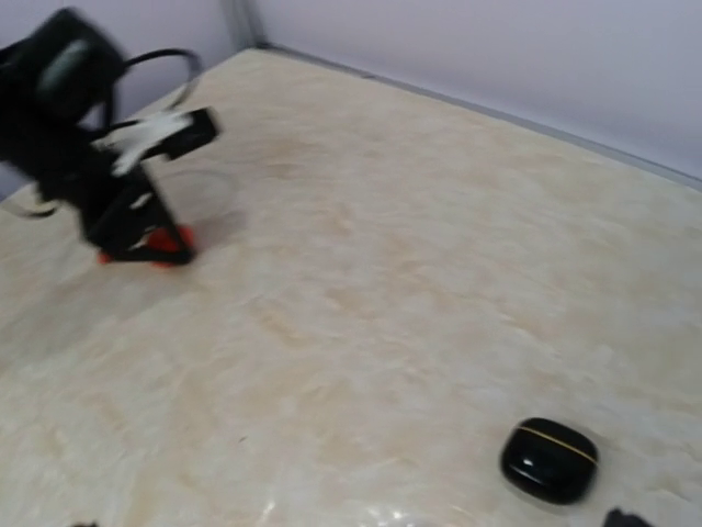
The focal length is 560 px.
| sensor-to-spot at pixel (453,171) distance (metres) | 0.526 |
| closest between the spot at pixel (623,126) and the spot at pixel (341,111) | spot at pixel (623,126) |
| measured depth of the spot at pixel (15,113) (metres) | 0.365 |
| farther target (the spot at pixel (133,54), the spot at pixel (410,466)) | spot at pixel (133,54) |
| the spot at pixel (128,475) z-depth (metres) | 0.364 |
